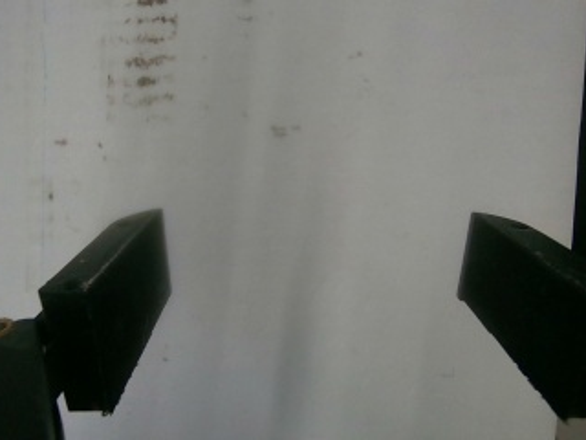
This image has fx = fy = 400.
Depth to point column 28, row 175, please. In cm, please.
22.3

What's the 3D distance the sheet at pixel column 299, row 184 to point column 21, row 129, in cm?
16.5

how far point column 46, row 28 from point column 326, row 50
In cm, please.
16.1

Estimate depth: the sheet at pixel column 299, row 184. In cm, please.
22.2

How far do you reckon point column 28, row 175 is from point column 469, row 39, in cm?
26.0

